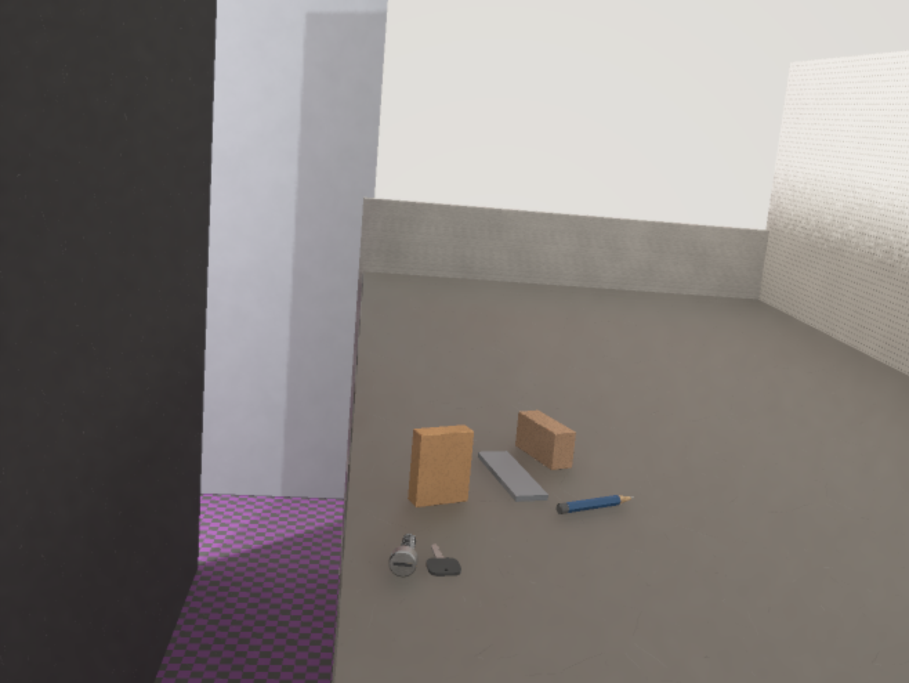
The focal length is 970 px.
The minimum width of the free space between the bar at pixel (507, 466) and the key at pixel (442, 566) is 5.3 inches.
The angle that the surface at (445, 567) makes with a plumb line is 87°.
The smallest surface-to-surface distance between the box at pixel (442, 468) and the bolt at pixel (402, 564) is 3.7 inches.
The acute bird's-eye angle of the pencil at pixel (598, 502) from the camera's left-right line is 28°.
